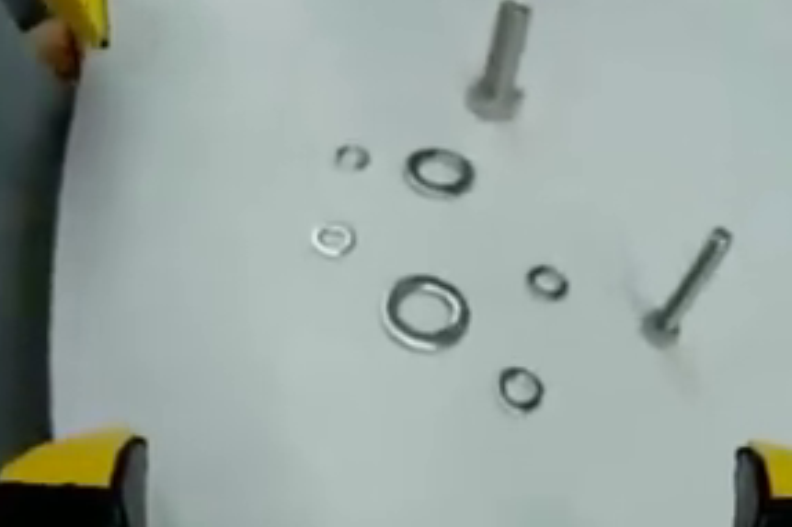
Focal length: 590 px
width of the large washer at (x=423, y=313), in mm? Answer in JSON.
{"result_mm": 35}
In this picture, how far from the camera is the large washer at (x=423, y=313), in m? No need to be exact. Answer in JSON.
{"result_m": 0.23}
